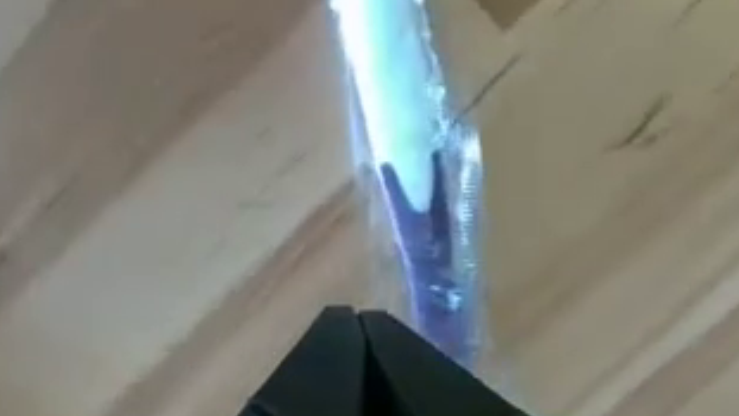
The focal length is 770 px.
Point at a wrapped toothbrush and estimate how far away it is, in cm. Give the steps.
Position in the image: (398, 139)
Edge pixels: (350, 107), (448, 90)
Apparent span = sqrt((448 - 350)**2 + (107 - 90)**2) = 99 px
Actual span ~ 2.1 cm
Depth = focal length * actual span / apparent span = 770 * 2.1 / 99 = 16.3 cm
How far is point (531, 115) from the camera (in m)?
0.163
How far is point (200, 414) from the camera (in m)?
0.174
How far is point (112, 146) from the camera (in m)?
0.157
